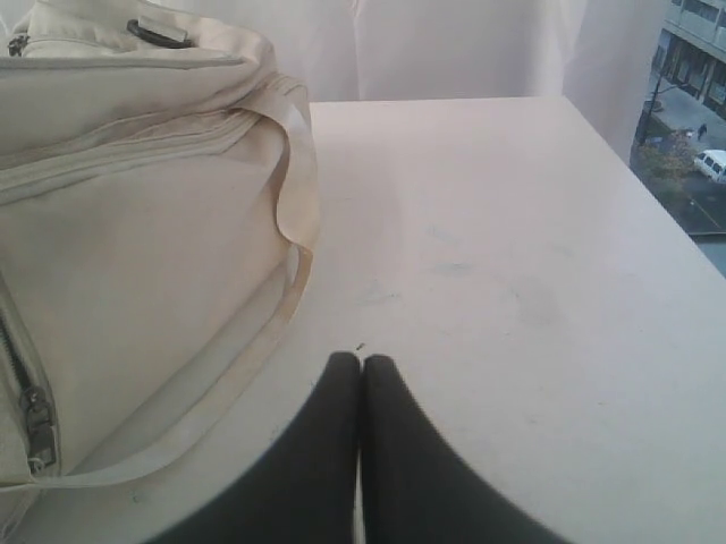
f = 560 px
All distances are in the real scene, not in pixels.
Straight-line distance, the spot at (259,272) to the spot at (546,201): 0.266 m.
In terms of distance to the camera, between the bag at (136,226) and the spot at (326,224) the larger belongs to the spot at (326,224).
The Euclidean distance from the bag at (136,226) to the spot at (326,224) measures 0.239 m.
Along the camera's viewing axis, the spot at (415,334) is 0.359 m out.
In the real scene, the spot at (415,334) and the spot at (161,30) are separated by 0.252 m, point to point.
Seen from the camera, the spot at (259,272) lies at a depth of 0.360 m.
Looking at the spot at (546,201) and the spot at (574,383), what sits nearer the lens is the spot at (574,383).
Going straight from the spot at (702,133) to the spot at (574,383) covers 2.146 m.
